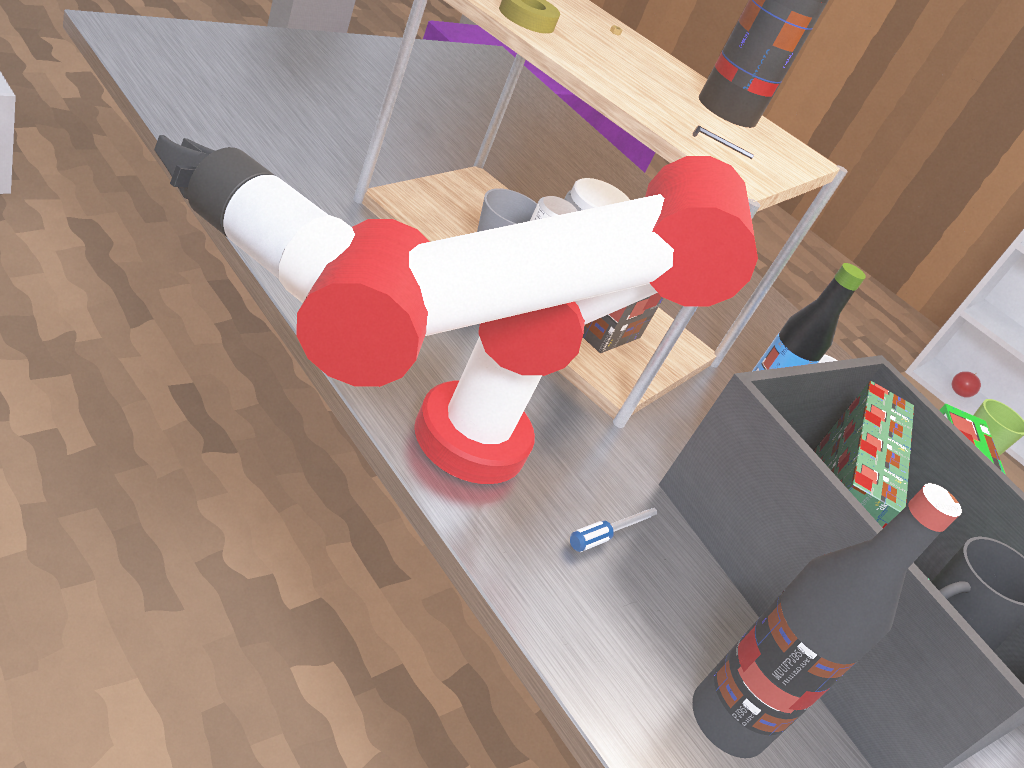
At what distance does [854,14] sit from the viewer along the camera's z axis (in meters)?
3.144

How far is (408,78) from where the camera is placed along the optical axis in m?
1.613

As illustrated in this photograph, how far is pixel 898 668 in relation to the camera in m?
0.828

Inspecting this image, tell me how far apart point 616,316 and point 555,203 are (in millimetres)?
154

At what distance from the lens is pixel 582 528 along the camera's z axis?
922 mm

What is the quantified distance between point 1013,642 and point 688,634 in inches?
14.77

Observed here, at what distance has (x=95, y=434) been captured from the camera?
1.577 meters

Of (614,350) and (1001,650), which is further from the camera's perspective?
(614,350)

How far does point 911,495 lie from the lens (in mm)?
1072

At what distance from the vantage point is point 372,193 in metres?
1.253

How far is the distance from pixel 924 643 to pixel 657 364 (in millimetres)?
388

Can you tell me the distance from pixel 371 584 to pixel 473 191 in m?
0.665

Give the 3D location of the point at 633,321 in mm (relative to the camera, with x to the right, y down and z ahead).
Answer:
(151, -78, 1171)

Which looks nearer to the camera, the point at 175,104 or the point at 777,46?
the point at 777,46

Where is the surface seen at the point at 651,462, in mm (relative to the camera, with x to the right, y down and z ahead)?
(159, 90, 1072)

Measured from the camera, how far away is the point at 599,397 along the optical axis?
3.642 ft

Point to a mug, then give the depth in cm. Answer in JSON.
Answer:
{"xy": [979, 596], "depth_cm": 84.8}

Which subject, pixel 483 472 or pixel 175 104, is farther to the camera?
pixel 175 104
